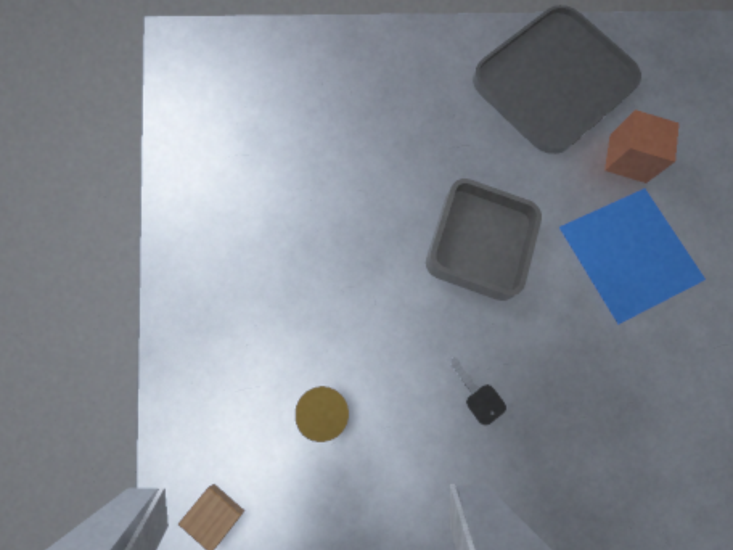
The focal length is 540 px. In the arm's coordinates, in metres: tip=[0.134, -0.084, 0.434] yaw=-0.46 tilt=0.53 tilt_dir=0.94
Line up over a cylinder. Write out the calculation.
Cylinder: at (322, 414)
Where the gripper would land: (300, 458)
Error right in the image ≈ 0.015 m
Error up in the image ≈ 0.032 m
Image right, in the arm's axes = (cos(yaw), sin(yaw)) = (cos(-0.46), sin(-0.46)) = (0.896, -0.444)
Image up, in the arm's axes = (-sin(yaw), cos(yaw)) = (0.444, 0.896)
Move = error right * image right + error up * image up = 0.015 * (0.896, -0.444) + 0.032 * (0.444, 0.896) = (0.028, 0.022) m
Goal = tip + move = (0.134, -0.084) + (0.028, 0.022) = (0.162, -0.062) m
Distance to move = sqrt(0.028^2 + 0.022^2) = 0.036 m
Lined up to begin with (within 0.02 m)? 0.036 >= 0.02, so no
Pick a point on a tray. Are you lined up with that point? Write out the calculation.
Tray: at (484, 240)
Where the gripper would land: (300, 458)
Error right in the image ≈ 0.168 m
Error up in the image ≈ 0.190 m
Image right, in the arm's axes = (cos(yaw), sin(yaw)) = (cos(-0.46), sin(-0.46)) = (0.896, -0.444)
Image up, in the arm's axes = (-sin(yaw), cos(yaw)) = (0.444, 0.896)
Move = error right * image right + error up * image up = 0.168 * (0.896, -0.444) + 0.190 * (0.444, 0.896) = (0.235, 0.096) m
Goal = tip + move = (0.134, -0.084) + (0.235, 0.096) = (0.369, 0.012) m
Distance to move = sqrt(0.235^2 + 0.096^2) = 0.254 m
Lined up (within 0.02 m)? 0.254 >= 0.02, so no
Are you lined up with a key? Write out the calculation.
Key: at (479, 398)
Where the gripper would land: (300, 458)
Error right in the image ≈ 0.151 m
Error up in the image ≈ 0.047 m
Image right, in the arm's axes = (cos(yaw), sin(yaw)) = (cos(-0.46), sin(-0.46)) = (0.896, -0.444)
Image up, in the arm's axes = (-sin(yaw), cos(yaw)) = (0.444, 0.896)
Move = error right * image right + error up * image up = 0.151 * (0.896, -0.444) + 0.047 * (0.444, 0.896) = (0.156, -0.025) m
Goal = tip + move = (0.134, -0.084) + (0.156, -0.025) = (0.290, -0.109) m
Distance to move = sqrt(0.156^2 + (-0.025)^2) = 0.158 m
Lined up (within 0.02 m)? 0.158 >= 0.02, so no
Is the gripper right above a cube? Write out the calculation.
Cube: at (211, 518)
Where the gripper would land: (300, 458)
Error right in the image ≈ -0.063 m
Error up in the image ≈ -0.039 m
Image right, in the arm's axes = (cos(yaw), sin(yaw)) = (cos(-0.46), sin(-0.46)) = (0.896, -0.444)
Image up, in the arm's axes = (-sin(yaw), cos(yaw)) = (0.444, 0.896)
Move = error right * image right + error up * image up = -0.063 * (0.896, -0.444) + (-0.039) * (0.444, 0.896) = (-0.074, -0.007) m
Goal = tip + move = (0.134, -0.084) + (-0.074, -0.007) = (0.060, -0.091) m
Distance to move = sqrt((-0.074)^2 + (-0.007)^2) = 0.074 m
Lined up (within 0.02 m)? 0.074 >= 0.02, so no
